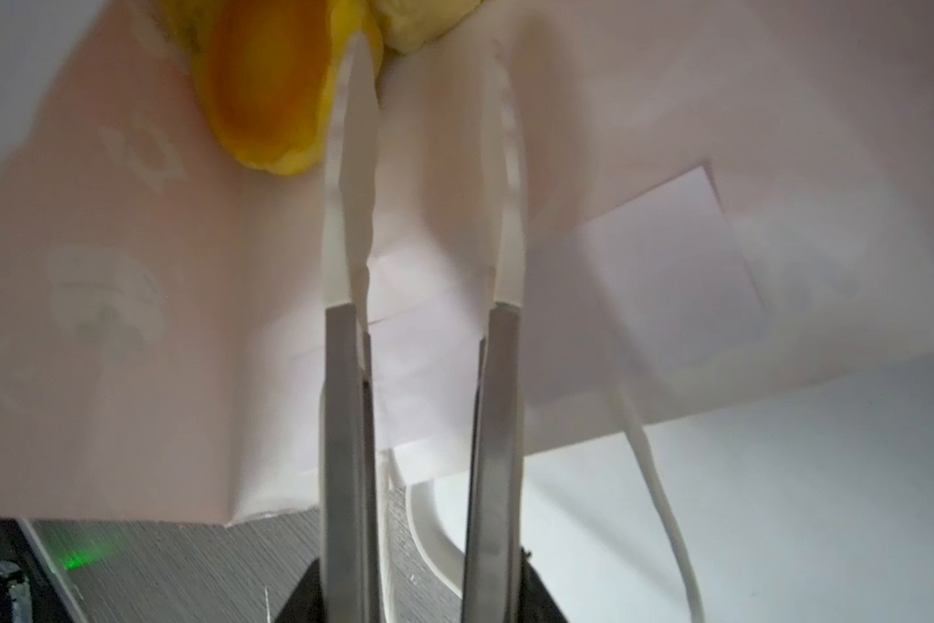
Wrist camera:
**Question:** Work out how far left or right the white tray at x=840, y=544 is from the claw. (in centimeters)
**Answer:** Right: 14.4 cm.

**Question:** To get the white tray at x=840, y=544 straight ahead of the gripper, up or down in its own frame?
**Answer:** Down.

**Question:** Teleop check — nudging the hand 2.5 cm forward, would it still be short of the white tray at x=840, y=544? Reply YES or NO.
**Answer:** YES.

